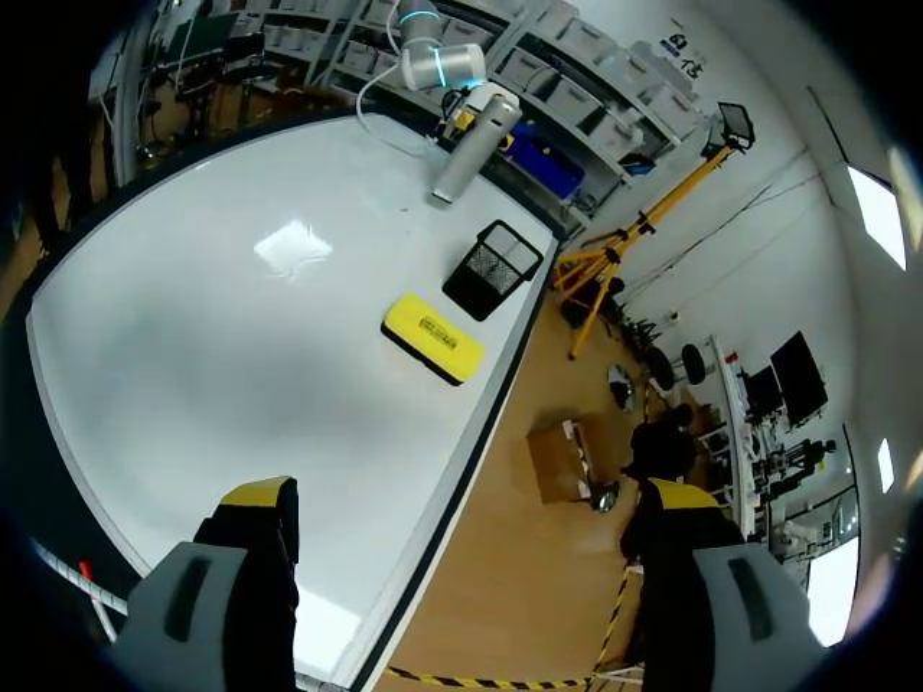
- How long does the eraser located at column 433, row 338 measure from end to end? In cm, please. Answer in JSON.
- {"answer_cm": 11.2}
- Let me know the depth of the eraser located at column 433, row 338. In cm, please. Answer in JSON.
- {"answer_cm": 31.3}
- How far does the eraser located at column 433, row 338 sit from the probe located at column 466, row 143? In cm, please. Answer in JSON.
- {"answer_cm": 28.9}
